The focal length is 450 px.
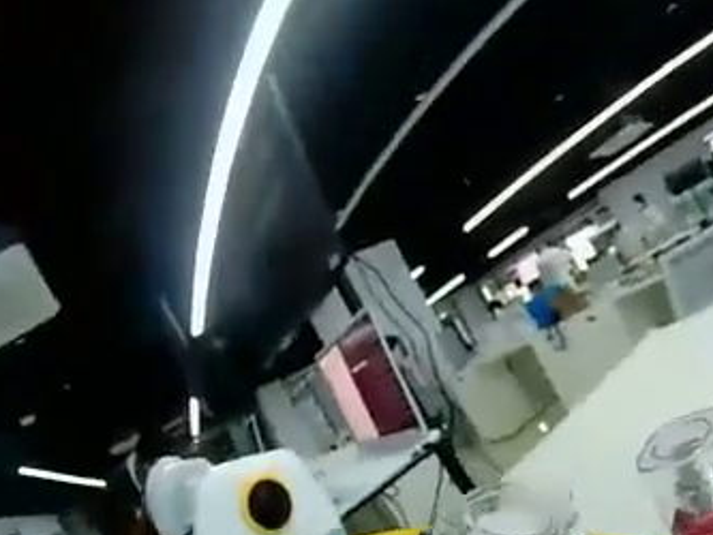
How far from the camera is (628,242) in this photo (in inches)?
166.49

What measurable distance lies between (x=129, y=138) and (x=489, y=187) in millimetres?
3799

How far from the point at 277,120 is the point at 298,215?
0.165m

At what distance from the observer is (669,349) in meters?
0.795

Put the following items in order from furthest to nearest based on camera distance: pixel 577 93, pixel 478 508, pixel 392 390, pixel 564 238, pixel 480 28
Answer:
pixel 564 238 → pixel 577 93 → pixel 480 28 → pixel 392 390 → pixel 478 508

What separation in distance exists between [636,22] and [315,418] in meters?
5.090

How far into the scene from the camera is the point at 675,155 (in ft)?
13.179

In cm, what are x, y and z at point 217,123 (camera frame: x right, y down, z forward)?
(-89.0, -87.8, 261.0)

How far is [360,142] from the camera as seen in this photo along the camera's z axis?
365.1 cm

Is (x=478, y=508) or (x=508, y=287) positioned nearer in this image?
(x=478, y=508)

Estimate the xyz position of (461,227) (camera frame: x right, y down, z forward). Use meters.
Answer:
(1.184, -0.460, 5.104)

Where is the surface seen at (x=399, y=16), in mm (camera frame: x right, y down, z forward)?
(156, -1565, 2529)

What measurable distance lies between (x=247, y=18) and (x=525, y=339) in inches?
111.99

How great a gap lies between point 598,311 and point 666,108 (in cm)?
313.8

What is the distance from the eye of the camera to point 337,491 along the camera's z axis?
77.0 centimetres

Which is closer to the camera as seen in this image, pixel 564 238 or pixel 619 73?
pixel 619 73

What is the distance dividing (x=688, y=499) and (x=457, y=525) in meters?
0.113

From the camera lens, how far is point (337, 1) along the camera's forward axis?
2.305 meters

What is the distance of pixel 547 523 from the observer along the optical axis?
85 mm

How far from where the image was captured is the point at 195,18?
6.400ft

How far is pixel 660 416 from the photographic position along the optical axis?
51.9 cm

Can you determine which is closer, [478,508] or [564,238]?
[478,508]

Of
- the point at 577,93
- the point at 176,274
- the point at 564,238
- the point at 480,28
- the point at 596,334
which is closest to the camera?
the point at 596,334
